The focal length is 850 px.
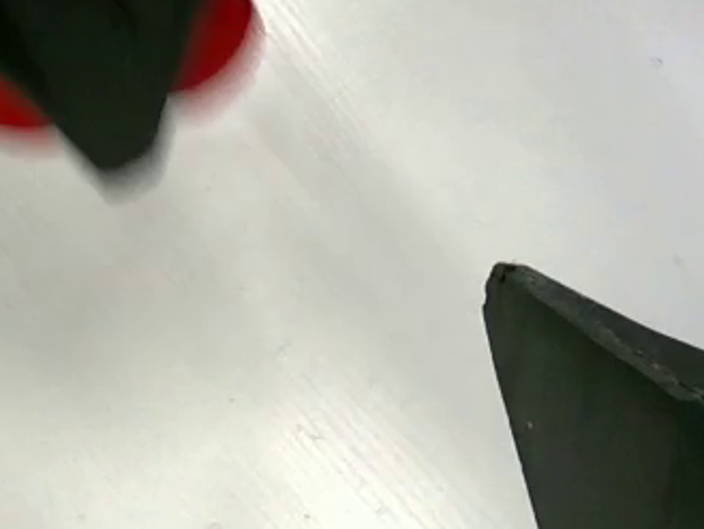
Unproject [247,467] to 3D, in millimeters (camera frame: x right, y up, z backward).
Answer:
(-40, -76, -325)

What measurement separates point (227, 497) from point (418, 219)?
0.425 feet

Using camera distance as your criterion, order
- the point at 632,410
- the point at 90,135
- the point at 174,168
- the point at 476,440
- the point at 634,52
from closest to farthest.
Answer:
1. the point at 632,410
2. the point at 90,135
3. the point at 174,168
4. the point at 476,440
5. the point at 634,52

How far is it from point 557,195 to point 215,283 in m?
0.144

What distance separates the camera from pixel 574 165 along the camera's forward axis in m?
0.361

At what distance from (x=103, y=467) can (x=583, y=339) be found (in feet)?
0.793

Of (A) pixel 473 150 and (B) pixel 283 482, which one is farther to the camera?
(A) pixel 473 150

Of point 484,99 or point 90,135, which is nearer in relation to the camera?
point 90,135

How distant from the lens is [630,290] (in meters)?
0.363

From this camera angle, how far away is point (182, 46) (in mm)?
145

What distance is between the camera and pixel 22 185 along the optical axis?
0.309m

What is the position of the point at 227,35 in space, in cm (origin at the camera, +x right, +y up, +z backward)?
(-2.6, 4.8, -17.0)

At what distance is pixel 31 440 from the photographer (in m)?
0.307

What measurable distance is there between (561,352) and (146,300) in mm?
225

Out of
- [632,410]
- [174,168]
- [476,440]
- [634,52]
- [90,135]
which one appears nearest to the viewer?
[632,410]

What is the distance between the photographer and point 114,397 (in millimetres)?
314

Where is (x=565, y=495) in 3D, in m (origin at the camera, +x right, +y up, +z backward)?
(0.028, -0.031, -0.122)

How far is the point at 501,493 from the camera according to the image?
13.67 inches

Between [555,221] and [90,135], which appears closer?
[90,135]

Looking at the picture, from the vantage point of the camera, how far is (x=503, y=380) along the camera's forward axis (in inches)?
5.85

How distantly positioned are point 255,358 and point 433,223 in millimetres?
89

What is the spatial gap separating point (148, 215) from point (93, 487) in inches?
4.04

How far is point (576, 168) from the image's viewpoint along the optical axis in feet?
1.185
